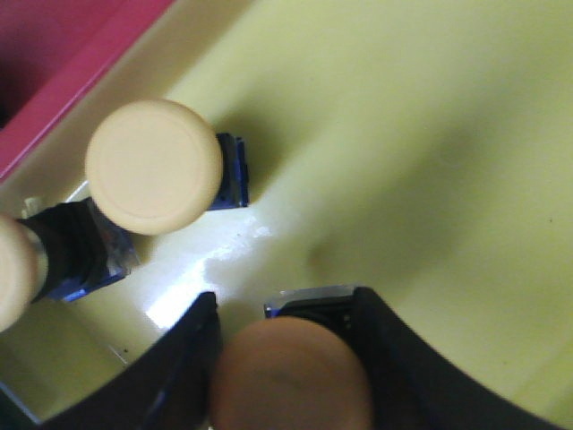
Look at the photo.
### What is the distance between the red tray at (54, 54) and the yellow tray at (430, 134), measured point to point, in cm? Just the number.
17.3

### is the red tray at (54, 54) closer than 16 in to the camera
Yes

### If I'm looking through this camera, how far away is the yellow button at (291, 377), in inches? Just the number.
3.7

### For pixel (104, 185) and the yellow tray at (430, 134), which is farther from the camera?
yellow tray at (430, 134)

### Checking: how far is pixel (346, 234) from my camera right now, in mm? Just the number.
196

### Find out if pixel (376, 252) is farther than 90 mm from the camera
Yes

